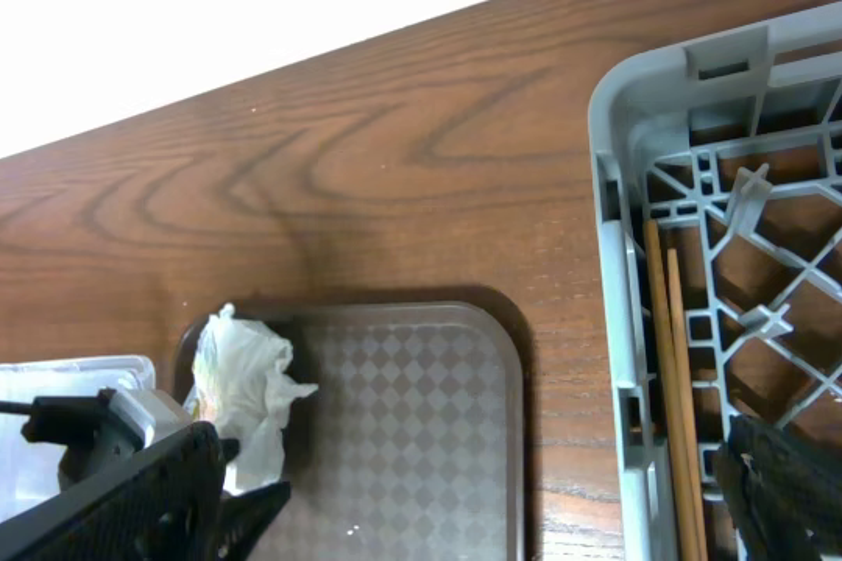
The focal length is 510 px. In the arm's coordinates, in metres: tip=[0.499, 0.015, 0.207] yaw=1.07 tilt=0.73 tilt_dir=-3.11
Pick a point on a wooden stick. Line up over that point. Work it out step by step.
Wooden stick: at (680, 348)
Going straight down, the gripper lands at: (618, 404)
Gap right in the image: about 0.035 m
Gap up in the image: about 0.030 m
Image right, in the arm's axes = (cos(yaw), sin(yaw)) = (cos(1.07), sin(1.07)) = (0.480, 0.877)
Image up, in the arm's axes = (-sin(yaw), cos(yaw)) = (-0.877, 0.480)
Move = gap right * image right + gap up * image up = 0.035 * (0.480, 0.877) + 0.030 * (-0.877, 0.480) = (-0.010, 0.045) m
New position = tip + move = (0.499, 0.015) + (-0.010, 0.045) = (0.489, 0.060) m
Distance to move = sqrt((-0.010)^2 + 0.045^2) = 0.046 m
Already lined up (within 0.02 m)? 0.046 >= 0.02, so no
